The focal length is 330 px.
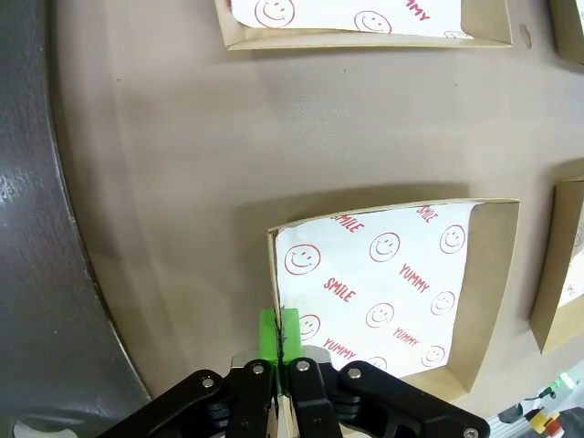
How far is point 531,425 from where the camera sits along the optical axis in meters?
0.548

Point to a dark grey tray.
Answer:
(26, 227)

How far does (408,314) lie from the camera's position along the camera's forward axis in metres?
0.180

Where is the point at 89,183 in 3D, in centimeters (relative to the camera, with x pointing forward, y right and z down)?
(14.2, -9.6, -2.0)

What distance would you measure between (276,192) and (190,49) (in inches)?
3.09

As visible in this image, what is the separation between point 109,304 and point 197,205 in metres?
0.078

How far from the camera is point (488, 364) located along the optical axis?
23.0cm

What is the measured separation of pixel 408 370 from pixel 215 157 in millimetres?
174

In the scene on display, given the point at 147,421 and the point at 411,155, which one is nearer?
the point at 147,421

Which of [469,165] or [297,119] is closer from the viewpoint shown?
[297,119]

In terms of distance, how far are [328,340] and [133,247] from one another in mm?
115

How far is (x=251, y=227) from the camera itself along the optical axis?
0.161 m

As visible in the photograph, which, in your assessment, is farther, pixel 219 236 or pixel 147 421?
pixel 219 236

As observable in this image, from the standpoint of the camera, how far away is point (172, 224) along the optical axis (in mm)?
154

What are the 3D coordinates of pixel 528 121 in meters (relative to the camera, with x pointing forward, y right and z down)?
(0.163, 0.154, -0.066)

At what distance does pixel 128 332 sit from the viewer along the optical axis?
170 mm

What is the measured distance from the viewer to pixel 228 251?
0.163 metres

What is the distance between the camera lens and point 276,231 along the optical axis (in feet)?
0.493
